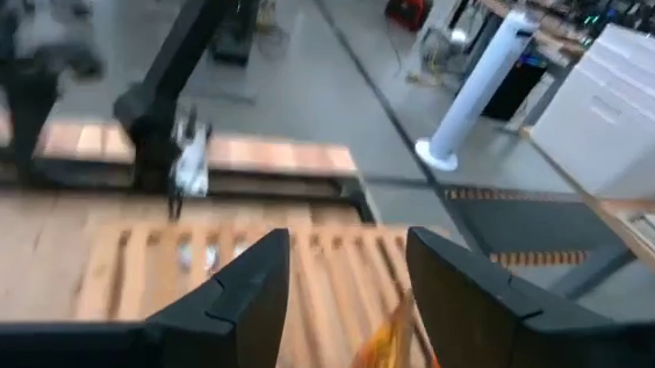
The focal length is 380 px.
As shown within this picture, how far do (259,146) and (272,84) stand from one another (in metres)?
1.835

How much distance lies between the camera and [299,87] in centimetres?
258.6

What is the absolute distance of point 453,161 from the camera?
2485 millimetres

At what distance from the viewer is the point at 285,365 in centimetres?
29.5

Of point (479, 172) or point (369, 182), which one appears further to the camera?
point (479, 172)

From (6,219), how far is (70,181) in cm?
8.9

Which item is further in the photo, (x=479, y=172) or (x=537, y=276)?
(x=479, y=172)

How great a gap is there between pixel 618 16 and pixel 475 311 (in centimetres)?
374.1

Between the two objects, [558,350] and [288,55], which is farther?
[288,55]

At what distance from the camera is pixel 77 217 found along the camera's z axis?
0.517 metres

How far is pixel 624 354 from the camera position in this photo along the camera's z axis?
4.3 cm

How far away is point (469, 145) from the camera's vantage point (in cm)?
276.3

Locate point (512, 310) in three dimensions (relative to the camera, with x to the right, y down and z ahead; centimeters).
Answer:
(3.0, 2.1, 6.2)

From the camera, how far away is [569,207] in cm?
257.8

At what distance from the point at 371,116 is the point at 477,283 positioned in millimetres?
2597

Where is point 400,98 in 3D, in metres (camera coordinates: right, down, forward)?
(0.570, -0.680, 2.995)

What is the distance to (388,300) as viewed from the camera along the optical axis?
0.377m

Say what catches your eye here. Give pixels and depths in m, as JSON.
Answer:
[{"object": "packets", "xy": [393, 346], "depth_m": 0.246}]
